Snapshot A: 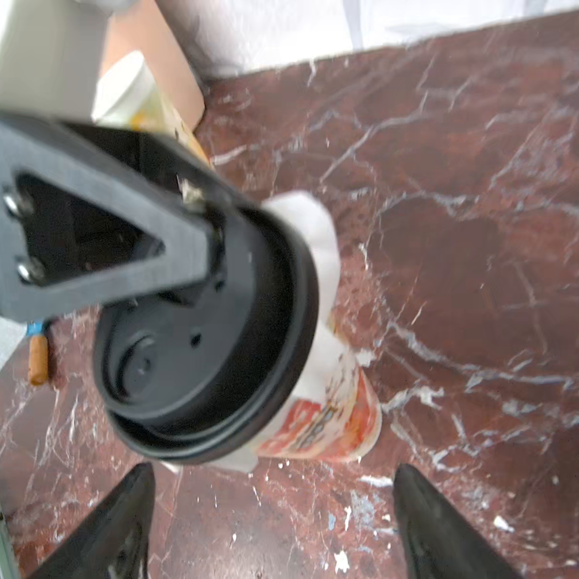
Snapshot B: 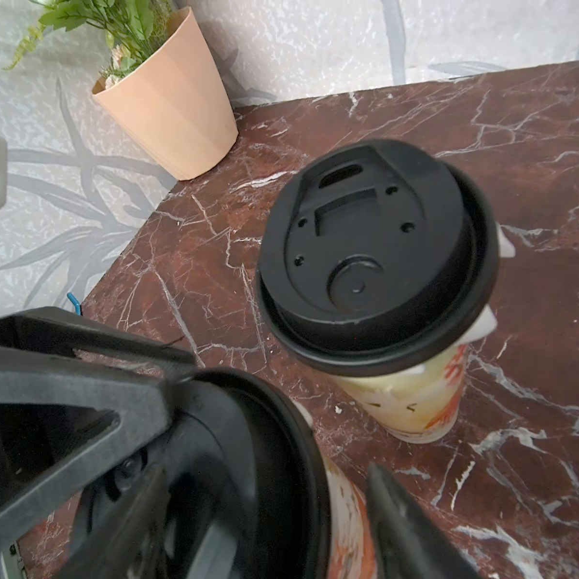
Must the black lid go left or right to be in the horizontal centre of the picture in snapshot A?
right
